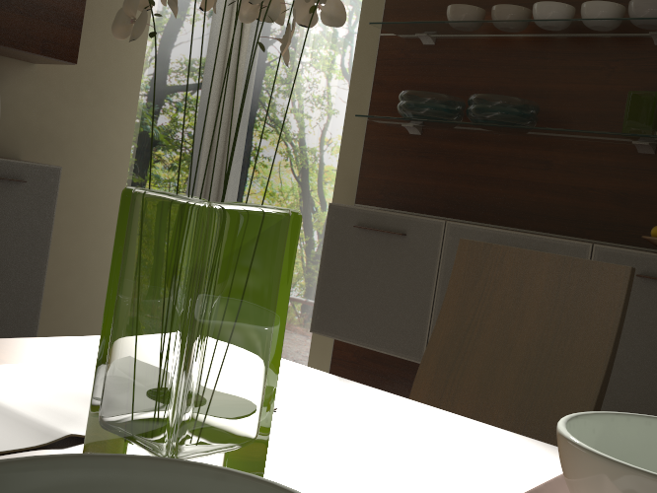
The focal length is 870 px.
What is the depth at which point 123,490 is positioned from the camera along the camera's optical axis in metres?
0.48

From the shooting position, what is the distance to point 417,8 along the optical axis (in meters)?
3.94

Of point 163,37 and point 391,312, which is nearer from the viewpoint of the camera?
point 391,312

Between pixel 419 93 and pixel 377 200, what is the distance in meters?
0.66

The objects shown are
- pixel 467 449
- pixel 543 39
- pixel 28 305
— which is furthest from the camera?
pixel 28 305

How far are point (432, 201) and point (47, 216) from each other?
165 cm

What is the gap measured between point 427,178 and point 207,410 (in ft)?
10.6

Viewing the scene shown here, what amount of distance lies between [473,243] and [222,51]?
3.52 meters

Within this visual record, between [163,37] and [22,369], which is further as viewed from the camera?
[163,37]

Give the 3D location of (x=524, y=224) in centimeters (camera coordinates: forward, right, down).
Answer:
(352, 80, -9)

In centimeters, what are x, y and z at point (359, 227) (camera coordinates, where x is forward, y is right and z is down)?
(361, 13, -8)

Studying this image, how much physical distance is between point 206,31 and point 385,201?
159cm

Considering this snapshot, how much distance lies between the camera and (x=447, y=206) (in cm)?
378

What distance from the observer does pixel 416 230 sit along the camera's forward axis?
11.3 ft

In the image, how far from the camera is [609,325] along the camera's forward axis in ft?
4.82

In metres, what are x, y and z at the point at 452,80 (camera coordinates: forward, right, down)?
(3.79, 0.54, -0.73)

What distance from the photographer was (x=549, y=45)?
11.4 feet

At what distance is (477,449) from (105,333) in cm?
49

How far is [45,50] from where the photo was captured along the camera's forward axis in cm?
367

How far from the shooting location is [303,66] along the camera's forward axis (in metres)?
4.62

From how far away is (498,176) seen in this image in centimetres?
361

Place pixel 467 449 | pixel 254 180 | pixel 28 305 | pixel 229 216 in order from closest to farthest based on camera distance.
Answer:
1. pixel 229 216
2. pixel 467 449
3. pixel 28 305
4. pixel 254 180

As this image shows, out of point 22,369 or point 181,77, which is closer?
point 22,369
